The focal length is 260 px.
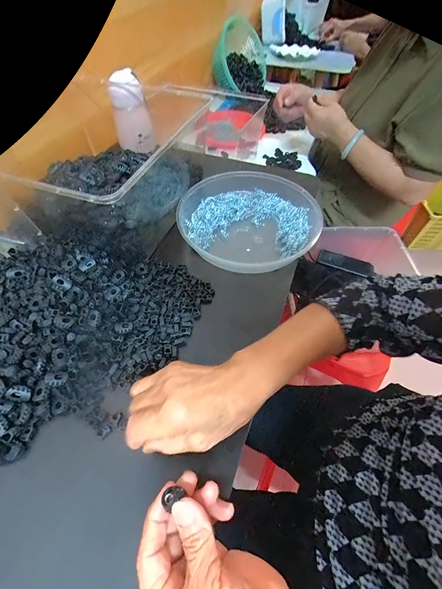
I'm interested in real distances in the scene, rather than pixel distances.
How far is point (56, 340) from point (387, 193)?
0.79 m

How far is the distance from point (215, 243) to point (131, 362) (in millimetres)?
229

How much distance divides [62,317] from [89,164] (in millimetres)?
326

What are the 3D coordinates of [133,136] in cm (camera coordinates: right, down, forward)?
(-18.2, -32.7, 53.8)

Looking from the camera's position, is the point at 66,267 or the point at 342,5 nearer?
the point at 66,267

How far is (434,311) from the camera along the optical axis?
236mm

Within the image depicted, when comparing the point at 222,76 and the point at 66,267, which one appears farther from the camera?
the point at 222,76

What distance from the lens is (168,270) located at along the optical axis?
1.299ft

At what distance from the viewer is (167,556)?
186 millimetres

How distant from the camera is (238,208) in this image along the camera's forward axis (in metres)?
0.47

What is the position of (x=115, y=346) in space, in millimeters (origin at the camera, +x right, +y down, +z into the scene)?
(-130, 65, 322)

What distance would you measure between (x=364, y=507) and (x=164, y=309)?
0.31m

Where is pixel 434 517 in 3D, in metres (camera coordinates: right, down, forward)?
(0.166, 0.174, 0.202)

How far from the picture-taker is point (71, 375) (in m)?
0.30

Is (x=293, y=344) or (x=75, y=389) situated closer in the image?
(x=293, y=344)

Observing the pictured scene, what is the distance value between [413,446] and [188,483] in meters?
0.21

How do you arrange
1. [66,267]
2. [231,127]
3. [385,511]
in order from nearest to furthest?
1. [385,511]
2. [66,267]
3. [231,127]

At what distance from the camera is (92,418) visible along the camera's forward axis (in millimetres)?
279

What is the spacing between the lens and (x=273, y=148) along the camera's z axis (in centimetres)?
78.6

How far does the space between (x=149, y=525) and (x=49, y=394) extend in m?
0.17

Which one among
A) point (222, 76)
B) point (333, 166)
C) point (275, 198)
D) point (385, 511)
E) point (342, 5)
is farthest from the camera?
point (342, 5)

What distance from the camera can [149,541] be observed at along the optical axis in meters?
0.18

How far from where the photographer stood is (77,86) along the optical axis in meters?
0.51
